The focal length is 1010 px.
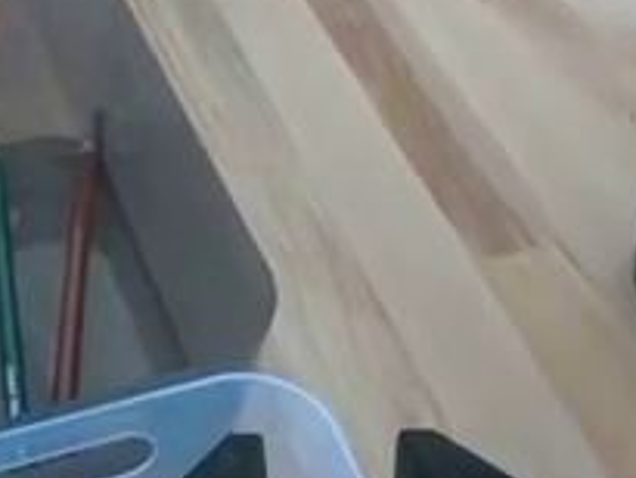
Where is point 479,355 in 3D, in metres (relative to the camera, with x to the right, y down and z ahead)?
(0.058, 0.043, 0.372)

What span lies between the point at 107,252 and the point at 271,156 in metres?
0.089

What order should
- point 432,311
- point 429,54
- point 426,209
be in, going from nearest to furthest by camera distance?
point 432,311 → point 426,209 → point 429,54

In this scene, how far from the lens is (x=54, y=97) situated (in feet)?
1.342

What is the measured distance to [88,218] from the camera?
0.390 metres

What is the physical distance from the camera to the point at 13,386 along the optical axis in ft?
1.087

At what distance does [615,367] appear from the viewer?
1.237 feet

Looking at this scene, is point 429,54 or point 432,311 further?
point 429,54

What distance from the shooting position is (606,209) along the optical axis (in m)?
0.435

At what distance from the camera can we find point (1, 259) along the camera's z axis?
0.368m

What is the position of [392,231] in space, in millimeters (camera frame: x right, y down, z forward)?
(29, -3, 411)

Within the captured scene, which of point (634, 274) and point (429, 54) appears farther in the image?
point (429, 54)

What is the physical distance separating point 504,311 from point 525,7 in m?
0.206

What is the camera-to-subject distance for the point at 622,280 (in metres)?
0.407

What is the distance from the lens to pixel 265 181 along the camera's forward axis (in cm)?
42.2

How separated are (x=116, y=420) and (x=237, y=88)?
0.244 metres

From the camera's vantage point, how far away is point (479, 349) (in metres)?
0.375

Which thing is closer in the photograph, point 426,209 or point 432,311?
point 432,311

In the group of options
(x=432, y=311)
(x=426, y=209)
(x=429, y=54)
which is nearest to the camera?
(x=432, y=311)

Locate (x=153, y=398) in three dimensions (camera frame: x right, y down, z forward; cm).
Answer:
(-4.1, 3.9, 24.5)

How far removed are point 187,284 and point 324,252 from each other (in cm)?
6.7

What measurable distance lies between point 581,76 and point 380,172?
0.418 ft

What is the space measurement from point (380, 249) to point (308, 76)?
0.109 meters
